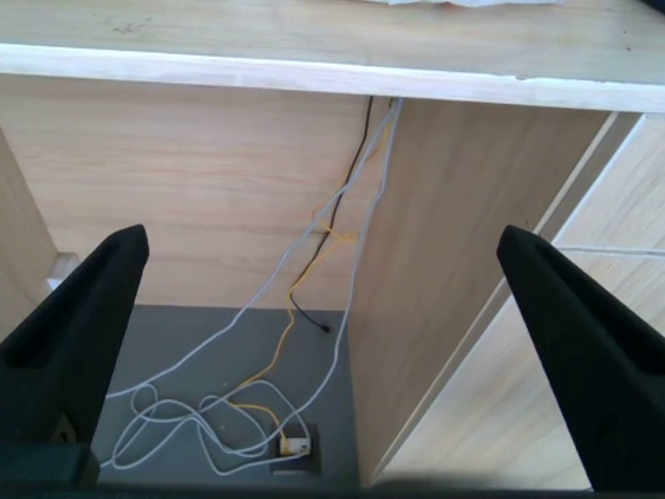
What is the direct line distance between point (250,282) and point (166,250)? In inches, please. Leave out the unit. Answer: 9.0
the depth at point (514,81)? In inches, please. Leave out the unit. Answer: 11.0
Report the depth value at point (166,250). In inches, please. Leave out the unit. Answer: 43.6
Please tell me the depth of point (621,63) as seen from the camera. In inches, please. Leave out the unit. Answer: 12.5
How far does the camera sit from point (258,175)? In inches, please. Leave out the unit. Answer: 37.8
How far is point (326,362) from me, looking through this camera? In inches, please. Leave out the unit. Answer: 47.7
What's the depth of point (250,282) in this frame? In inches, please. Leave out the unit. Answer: 47.6
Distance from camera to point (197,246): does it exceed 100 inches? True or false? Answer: false
